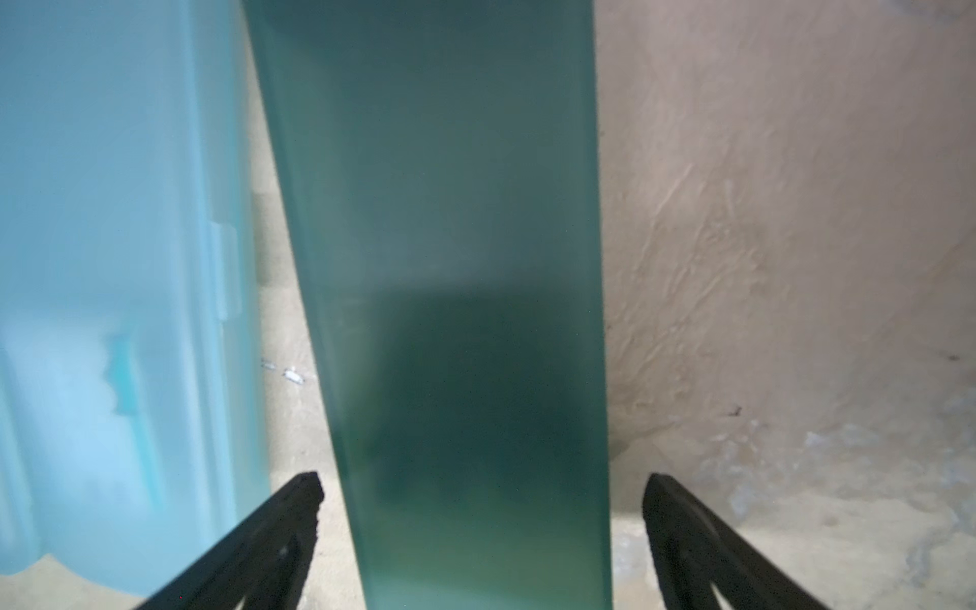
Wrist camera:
gripper to the green case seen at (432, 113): go left or go right? left
Homework: in the wrist camera image, how far above or below the gripper axis is the green case? up by 0.089 m
would 0.078 m of forward travel leave the gripper short of the green case
Reply YES or NO. NO
